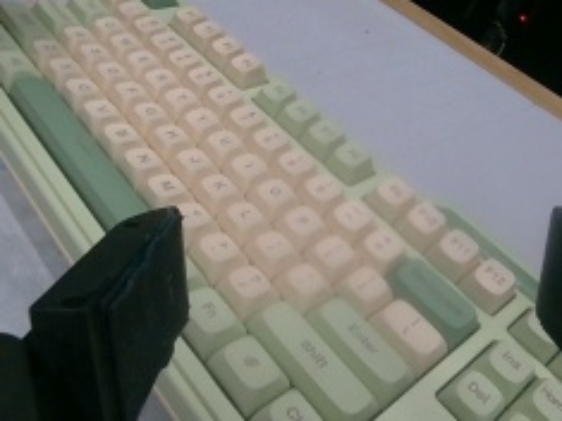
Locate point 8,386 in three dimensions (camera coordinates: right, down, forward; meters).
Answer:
(-0.031, 0.020, 0.061)

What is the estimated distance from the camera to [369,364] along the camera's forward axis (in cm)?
17.0

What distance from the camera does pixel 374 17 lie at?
0.48 meters

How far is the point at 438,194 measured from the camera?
11.94 inches

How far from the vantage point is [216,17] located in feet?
1.34

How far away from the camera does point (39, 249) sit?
0.21 m

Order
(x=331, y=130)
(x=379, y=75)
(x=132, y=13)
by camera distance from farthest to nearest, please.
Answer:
(x=379, y=75) → (x=132, y=13) → (x=331, y=130)

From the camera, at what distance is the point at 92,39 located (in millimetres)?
285

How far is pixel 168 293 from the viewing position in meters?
0.09

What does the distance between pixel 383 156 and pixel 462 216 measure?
9.2 cm

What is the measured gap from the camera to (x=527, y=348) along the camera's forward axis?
7.43 inches

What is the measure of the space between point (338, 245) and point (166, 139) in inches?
3.55

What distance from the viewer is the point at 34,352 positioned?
2.69 inches

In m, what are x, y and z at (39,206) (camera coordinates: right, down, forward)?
(-0.098, -0.001, 0.221)

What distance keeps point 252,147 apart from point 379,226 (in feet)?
0.23

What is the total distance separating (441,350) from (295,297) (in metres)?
0.06

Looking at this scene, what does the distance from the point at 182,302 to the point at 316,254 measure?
0.11 m

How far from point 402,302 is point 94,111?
0.517 feet

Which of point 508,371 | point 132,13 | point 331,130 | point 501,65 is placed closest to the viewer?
point 508,371

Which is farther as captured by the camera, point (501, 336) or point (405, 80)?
point (405, 80)

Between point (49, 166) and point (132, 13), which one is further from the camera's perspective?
point (132, 13)

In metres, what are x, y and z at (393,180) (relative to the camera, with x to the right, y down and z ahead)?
(0.052, -0.014, 0.236)
